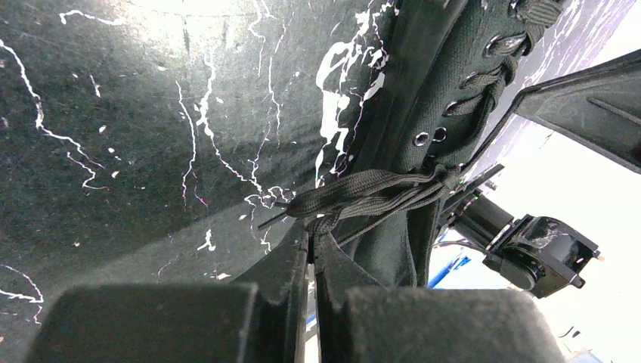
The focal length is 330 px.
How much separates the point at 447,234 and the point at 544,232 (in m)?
0.159

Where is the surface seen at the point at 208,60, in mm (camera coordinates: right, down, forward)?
(-33, -39, 101)

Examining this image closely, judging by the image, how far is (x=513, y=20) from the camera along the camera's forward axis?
12.3 centimetres

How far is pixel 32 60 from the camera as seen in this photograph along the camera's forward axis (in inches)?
2.91

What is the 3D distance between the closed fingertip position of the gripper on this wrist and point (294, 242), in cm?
4.0

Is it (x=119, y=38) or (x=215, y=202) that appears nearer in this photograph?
(x=119, y=38)

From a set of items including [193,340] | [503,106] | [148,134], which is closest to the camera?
[193,340]

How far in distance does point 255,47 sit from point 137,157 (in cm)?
5.3

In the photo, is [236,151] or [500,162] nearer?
[236,151]

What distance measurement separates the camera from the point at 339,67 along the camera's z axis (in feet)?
0.461

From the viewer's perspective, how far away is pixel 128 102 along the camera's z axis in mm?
93

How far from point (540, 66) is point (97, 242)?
394 mm

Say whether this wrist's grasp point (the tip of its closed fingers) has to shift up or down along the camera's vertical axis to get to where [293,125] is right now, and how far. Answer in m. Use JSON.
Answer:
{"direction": "up", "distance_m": 0.044}

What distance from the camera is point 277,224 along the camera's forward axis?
185mm

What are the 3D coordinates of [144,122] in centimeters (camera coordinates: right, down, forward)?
(-5.2, -1.9, 10.0)

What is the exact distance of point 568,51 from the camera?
13.98 inches

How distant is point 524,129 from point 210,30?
482 mm

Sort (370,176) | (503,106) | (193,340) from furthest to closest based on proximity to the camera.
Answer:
(503,106), (370,176), (193,340)

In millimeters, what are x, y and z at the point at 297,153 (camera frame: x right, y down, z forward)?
(-8, -15, 158)

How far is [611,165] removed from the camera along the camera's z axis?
1.778 ft

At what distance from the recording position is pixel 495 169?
1.570 feet

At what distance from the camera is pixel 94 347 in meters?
0.030

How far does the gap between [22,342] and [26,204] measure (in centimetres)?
6.6

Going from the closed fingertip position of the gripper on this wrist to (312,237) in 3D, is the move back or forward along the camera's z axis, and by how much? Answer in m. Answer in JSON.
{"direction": "back", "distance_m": 0.032}

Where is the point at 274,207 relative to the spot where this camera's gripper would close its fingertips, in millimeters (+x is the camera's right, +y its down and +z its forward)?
(-19, -6, 23)

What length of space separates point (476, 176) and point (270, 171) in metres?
0.383

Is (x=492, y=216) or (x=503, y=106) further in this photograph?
(x=492, y=216)
